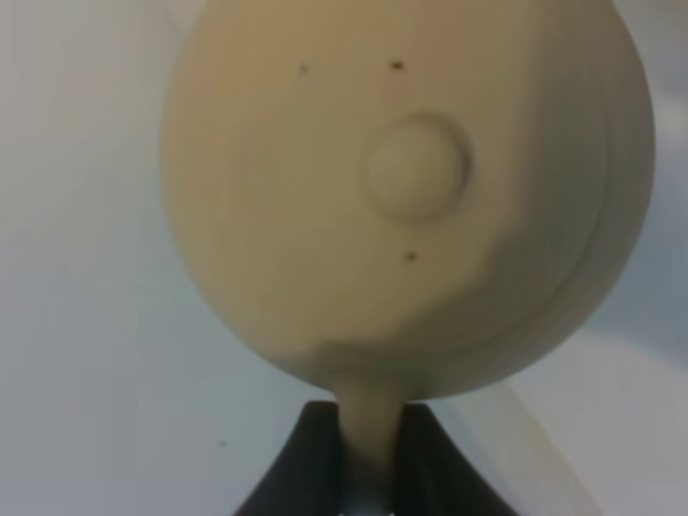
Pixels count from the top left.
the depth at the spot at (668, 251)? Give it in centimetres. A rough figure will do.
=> 21 cm
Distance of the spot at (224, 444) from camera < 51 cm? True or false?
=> true
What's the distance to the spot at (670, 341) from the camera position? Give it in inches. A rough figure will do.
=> 9 in
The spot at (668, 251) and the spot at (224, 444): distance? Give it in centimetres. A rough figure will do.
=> 19 cm
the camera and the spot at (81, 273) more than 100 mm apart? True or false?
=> true
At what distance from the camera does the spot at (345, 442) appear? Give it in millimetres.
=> 106 mm
